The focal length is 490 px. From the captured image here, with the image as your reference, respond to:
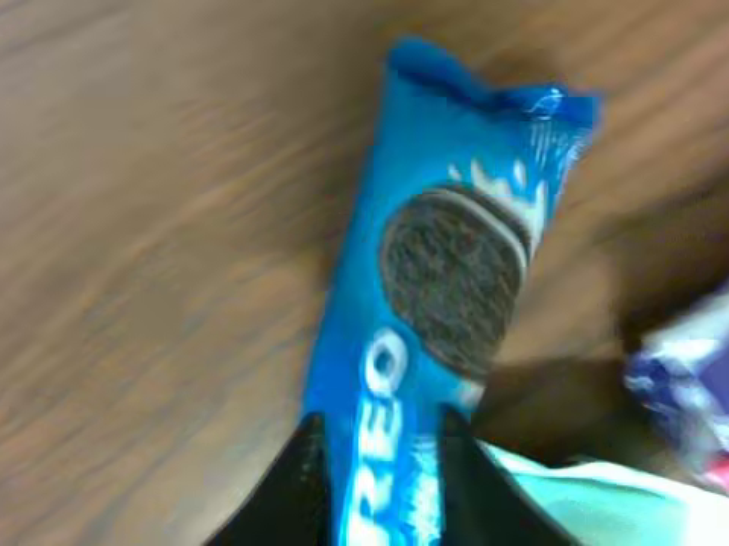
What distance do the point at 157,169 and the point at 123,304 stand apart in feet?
0.152

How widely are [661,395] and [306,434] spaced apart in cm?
10.1

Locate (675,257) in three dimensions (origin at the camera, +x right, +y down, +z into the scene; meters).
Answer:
(0.099, -0.005, 0.154)

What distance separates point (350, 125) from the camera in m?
0.161

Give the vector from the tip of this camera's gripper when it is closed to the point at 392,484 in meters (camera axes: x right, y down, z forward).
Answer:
(0.006, 0.019, 0.028)

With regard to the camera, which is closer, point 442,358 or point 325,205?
point 442,358

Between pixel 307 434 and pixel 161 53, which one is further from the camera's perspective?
pixel 161 53

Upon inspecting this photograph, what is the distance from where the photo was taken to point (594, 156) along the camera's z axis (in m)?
0.156

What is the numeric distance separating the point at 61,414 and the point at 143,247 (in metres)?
0.063

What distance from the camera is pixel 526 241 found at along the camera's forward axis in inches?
5.14

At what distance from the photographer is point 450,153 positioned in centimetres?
13.2

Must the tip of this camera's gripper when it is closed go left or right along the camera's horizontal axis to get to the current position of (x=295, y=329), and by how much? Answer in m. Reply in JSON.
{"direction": "left", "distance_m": 0.023}

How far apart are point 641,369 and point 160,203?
0.155 m

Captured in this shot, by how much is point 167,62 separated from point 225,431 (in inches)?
4.89

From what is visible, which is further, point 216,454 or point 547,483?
point 216,454

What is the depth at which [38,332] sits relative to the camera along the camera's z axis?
16.6 centimetres

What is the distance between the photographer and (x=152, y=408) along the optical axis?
16.4 centimetres

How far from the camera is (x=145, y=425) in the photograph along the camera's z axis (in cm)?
16.4

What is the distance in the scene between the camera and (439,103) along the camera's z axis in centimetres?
13.7

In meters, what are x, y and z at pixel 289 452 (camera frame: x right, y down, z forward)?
(-0.011, 0.027, 0.074)

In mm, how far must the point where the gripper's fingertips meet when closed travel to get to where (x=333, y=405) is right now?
42

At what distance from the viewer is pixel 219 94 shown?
0.163 meters

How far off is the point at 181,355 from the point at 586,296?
133 mm

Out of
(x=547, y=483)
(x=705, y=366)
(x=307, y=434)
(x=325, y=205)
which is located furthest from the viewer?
(x=325, y=205)

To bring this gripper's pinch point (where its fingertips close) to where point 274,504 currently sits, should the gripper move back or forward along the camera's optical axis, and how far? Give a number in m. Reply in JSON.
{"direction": "back", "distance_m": 0.035}

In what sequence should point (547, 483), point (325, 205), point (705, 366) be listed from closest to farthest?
point (705, 366), point (547, 483), point (325, 205)

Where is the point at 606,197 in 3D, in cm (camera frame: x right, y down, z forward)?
(7.7, -2.4, 15.6)
